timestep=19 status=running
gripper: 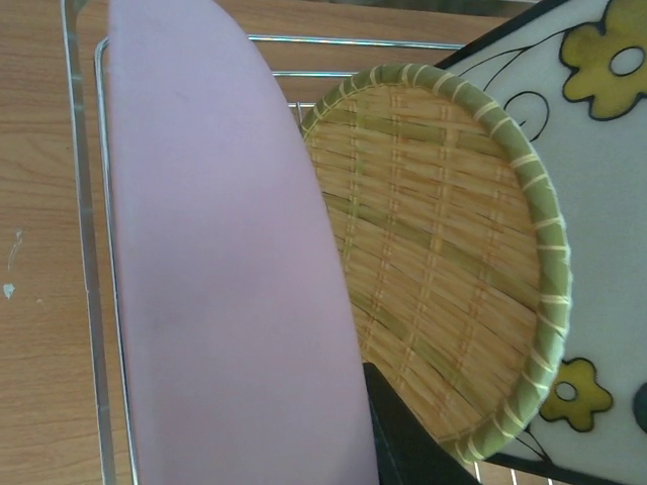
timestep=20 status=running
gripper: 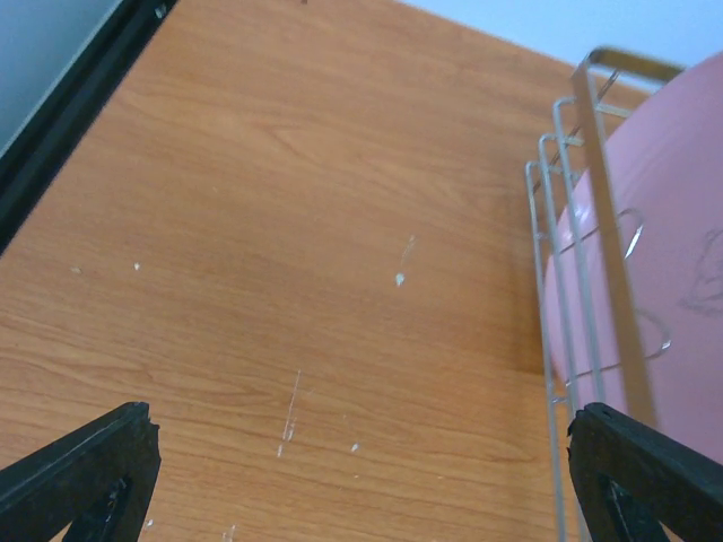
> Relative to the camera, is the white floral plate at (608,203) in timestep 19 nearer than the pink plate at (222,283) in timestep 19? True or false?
False.
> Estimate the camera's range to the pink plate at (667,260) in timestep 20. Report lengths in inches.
I'd estimate 9.0 inches.
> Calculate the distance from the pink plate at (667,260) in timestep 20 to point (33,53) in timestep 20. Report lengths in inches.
Around 17.4 inches.
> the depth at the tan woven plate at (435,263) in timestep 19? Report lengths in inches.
Its depth is about 6.6 inches.
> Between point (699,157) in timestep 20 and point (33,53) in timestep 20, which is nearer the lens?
Point (699,157) in timestep 20 sits closer.
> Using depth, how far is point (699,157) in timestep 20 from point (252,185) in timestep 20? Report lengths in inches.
Estimated: 10.0 inches.
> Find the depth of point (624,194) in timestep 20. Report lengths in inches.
Close to 10.0 inches.
